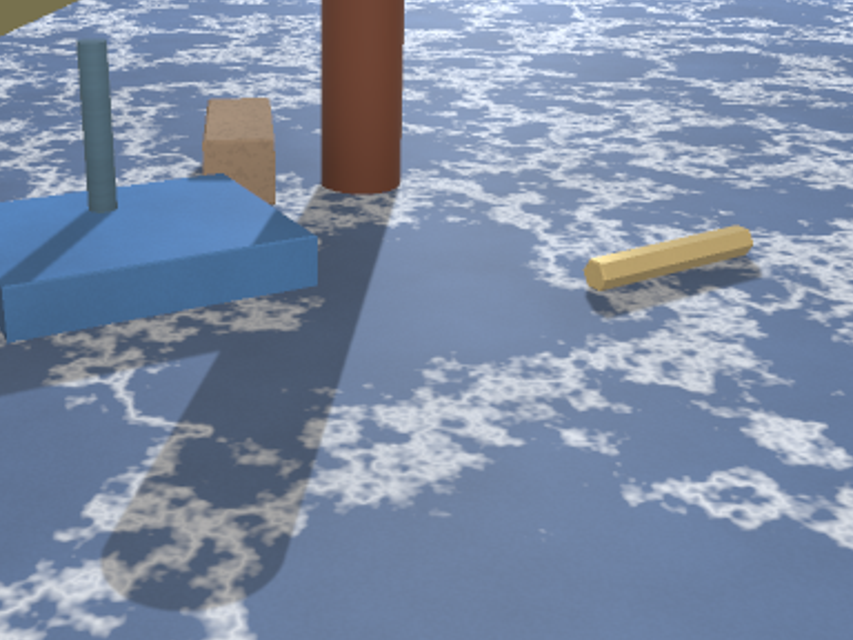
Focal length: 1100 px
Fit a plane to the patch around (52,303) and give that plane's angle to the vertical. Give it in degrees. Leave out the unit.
0
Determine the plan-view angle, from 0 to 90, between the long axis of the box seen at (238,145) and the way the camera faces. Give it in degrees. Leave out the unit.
10
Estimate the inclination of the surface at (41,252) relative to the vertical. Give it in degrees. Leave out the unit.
90
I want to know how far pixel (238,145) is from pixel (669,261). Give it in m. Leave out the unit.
0.13
